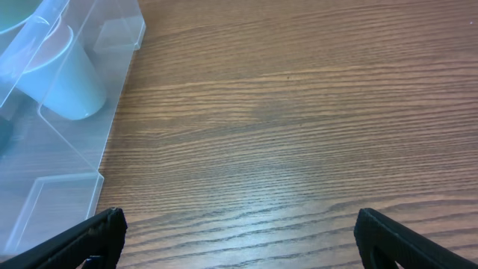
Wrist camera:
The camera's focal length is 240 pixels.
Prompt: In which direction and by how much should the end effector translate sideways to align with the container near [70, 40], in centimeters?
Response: 14.2 centimeters to the left, more or less.

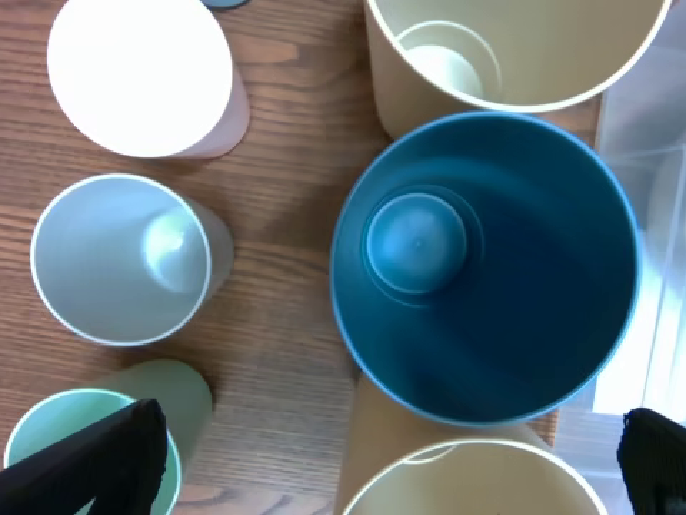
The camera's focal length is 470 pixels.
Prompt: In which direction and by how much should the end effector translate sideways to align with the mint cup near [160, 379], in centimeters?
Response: 12.5 centimeters to the left, more or less.

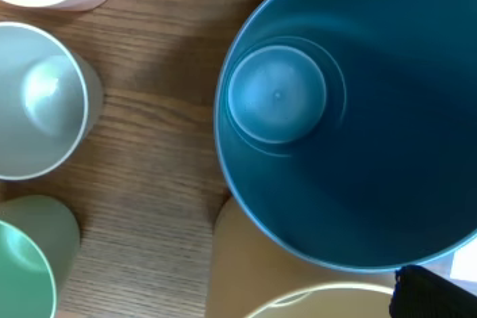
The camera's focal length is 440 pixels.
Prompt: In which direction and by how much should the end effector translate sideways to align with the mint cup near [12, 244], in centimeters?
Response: 11.7 centimeters to the left, more or less.

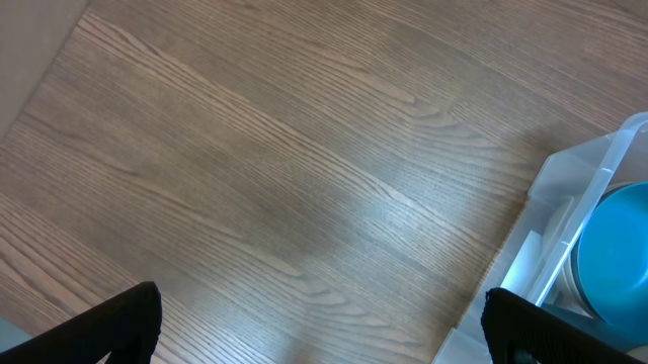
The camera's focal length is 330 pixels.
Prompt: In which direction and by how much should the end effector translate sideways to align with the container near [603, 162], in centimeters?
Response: 26.9 centimeters to the right, more or less.

